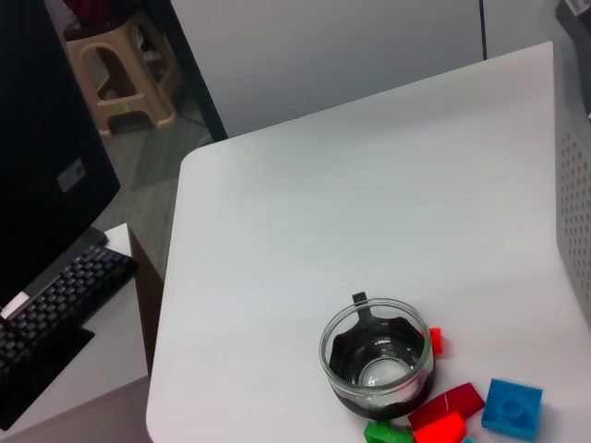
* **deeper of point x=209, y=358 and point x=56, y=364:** point x=56, y=364
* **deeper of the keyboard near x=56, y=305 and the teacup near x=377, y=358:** keyboard
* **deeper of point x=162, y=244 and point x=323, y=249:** point x=162, y=244
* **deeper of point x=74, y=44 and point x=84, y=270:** point x=74, y=44
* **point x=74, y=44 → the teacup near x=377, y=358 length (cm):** 223.0
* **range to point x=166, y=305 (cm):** 52.7
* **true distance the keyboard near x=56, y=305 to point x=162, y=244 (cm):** 97.4
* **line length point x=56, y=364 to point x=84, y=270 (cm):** 16.1
